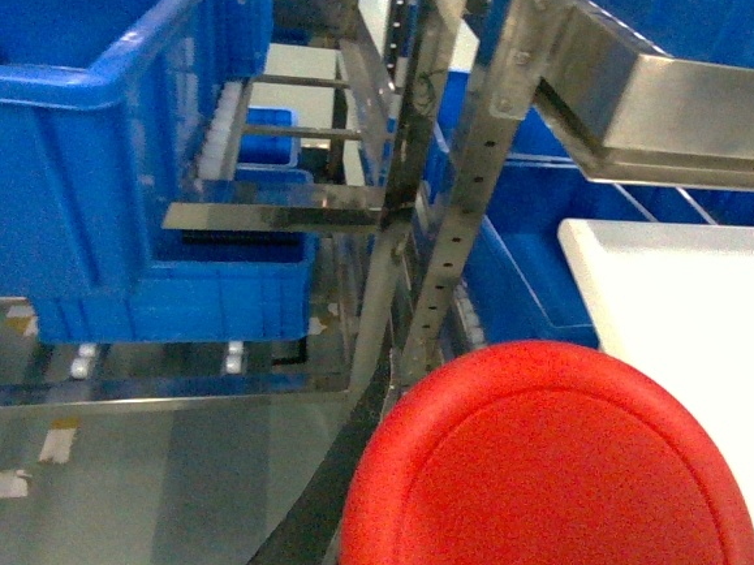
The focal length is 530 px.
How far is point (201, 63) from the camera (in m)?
0.58
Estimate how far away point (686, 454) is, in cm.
6.9
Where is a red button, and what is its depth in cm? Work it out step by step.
Pixel: (555, 461)
Edges: (363, 453), (720, 453)
Size in the image = 720 − 363 = 357 px
Actual size ≈ 4.6 cm
Depth = focal length × actual size ÷ size in the image = 530 × 4.6 ÷ 357 = 6.8 cm
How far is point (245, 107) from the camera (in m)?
0.76
